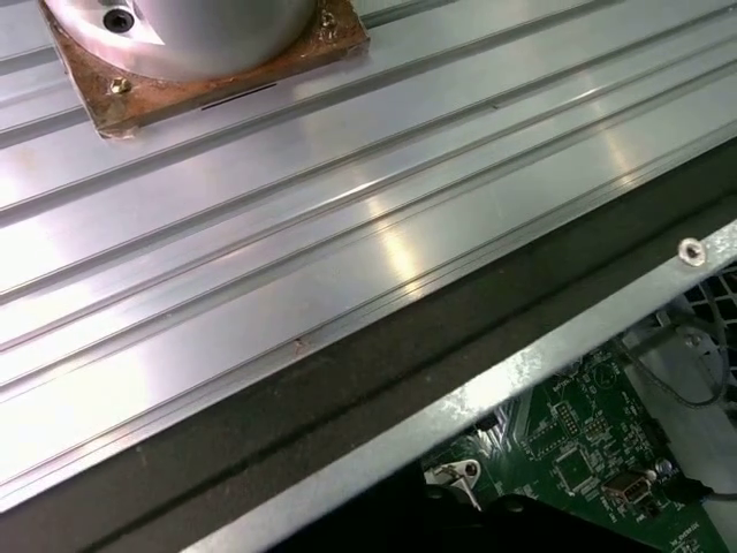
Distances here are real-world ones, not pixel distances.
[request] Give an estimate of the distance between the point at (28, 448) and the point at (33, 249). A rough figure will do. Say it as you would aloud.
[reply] Ninety-two millimetres
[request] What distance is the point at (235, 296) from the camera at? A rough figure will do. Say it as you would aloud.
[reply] Two hundred thirty millimetres
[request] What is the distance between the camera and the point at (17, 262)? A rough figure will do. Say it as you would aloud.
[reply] Two hundred fifteen millimetres
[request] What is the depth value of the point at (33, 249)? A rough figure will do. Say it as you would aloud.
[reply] Two hundred eighteen millimetres
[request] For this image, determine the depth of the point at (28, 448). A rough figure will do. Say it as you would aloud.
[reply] One hundred ninety-nine millimetres
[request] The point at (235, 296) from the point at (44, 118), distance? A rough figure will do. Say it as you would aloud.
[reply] One hundred thirty-seven millimetres
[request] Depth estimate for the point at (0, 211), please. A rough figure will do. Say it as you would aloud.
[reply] Two hundred nineteen millimetres
